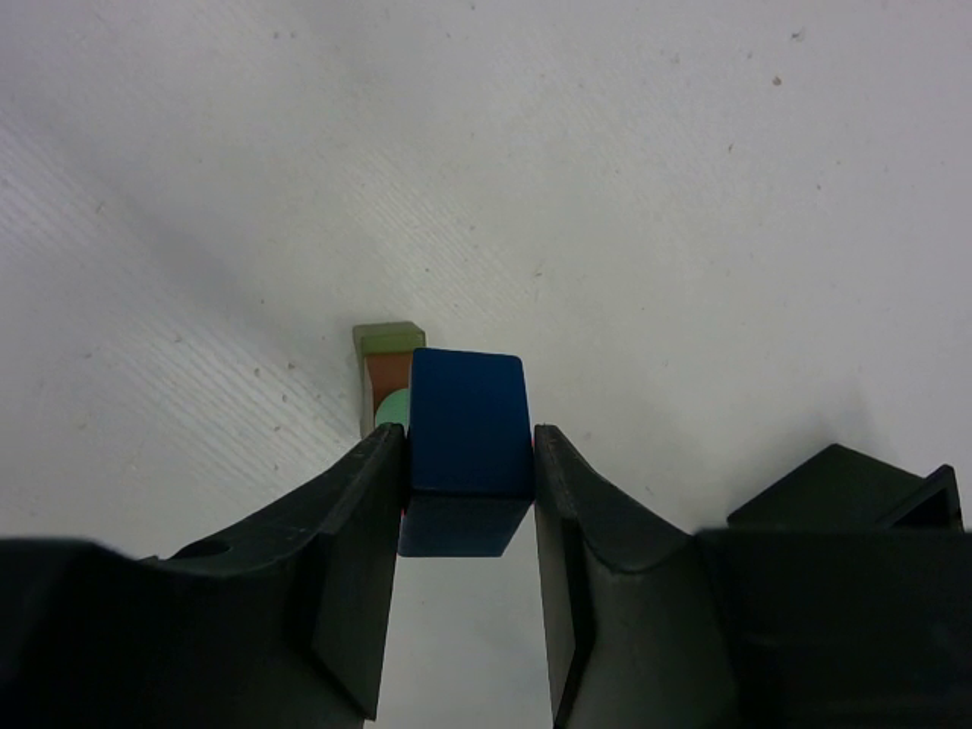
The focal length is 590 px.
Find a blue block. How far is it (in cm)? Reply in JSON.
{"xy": [470, 426], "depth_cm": 14.3}
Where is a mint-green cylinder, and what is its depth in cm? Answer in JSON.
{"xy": [394, 406], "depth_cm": 24.1}
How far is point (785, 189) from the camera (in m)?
0.359
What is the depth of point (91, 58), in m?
0.231
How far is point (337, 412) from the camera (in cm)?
29.7
